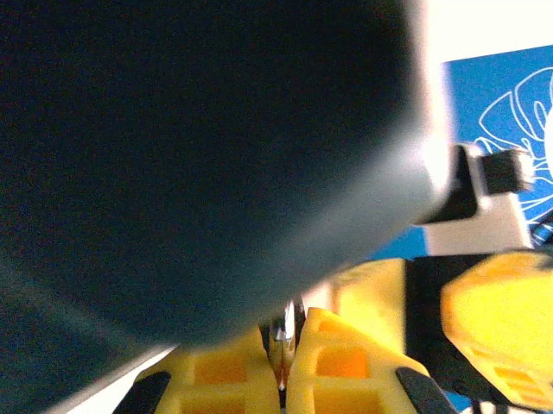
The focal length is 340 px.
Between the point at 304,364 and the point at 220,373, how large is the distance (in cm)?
1.6

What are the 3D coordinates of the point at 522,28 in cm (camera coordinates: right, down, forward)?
(37.9, -27.5, 52.0)

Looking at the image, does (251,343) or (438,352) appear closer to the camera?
(251,343)

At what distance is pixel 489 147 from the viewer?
0.540 meters

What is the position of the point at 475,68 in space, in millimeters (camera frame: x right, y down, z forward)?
(316, -220, 536)

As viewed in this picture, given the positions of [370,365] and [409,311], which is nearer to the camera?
[370,365]

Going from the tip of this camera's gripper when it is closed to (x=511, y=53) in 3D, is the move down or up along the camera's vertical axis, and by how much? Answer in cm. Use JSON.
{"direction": "up", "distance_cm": 27.4}

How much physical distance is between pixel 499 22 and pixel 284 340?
651mm

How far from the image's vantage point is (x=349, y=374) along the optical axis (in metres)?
0.070

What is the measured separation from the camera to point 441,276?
180 millimetres

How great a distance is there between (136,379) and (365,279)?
11.4 centimetres

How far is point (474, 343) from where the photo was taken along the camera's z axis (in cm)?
10.1

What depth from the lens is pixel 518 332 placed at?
10.1 centimetres

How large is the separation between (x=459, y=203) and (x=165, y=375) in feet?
0.576

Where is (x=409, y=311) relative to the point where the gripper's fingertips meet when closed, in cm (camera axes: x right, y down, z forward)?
(6.7, 2.0, 8.3)

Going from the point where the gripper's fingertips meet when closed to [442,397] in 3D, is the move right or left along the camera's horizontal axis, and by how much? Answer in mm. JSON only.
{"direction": "right", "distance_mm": 26}

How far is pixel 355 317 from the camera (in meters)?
0.144

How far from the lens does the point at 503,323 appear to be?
0.102 metres

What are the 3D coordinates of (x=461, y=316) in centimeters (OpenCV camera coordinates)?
(5.7, 3.4, 10.3)

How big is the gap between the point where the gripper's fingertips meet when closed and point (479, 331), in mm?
60

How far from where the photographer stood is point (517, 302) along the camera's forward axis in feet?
0.338

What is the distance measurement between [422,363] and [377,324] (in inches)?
1.82

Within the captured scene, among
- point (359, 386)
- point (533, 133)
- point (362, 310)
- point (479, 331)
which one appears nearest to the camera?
point (359, 386)

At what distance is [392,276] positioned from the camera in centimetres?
17.2

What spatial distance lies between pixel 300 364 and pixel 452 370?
0.449 ft

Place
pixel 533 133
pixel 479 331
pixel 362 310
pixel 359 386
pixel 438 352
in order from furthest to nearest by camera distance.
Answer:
pixel 533 133
pixel 438 352
pixel 362 310
pixel 479 331
pixel 359 386

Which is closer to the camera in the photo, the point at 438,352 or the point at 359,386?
the point at 359,386
